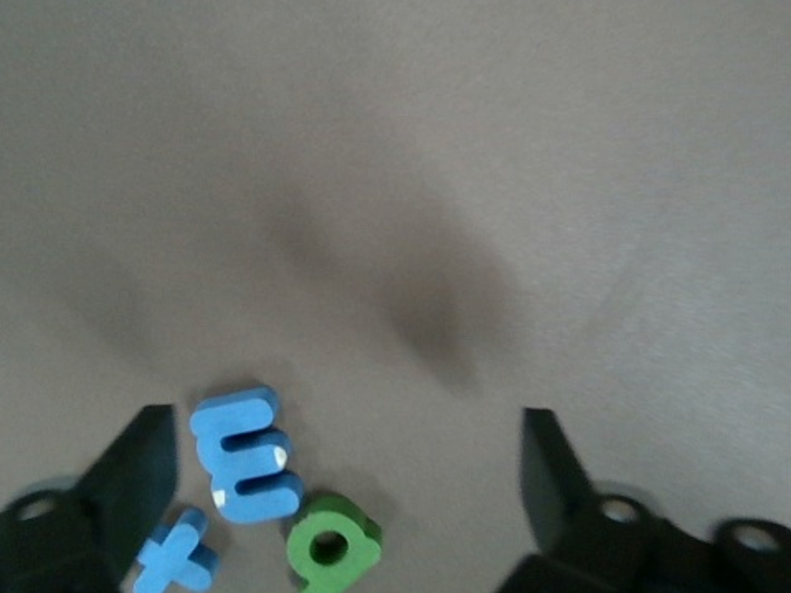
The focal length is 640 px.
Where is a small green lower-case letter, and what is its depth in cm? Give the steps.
Location: (334, 542)
Endpoints: (288, 545), (380, 545)
Size in the image = 380 - 288 = 92 px
True size ≈ 2.7 cm
Distance from the camera = focal length * true size / size in the image = 640 * 2.7 / 92 = 18.8 cm
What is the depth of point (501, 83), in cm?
16.7
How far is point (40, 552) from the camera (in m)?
0.094
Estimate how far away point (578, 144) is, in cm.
16.9
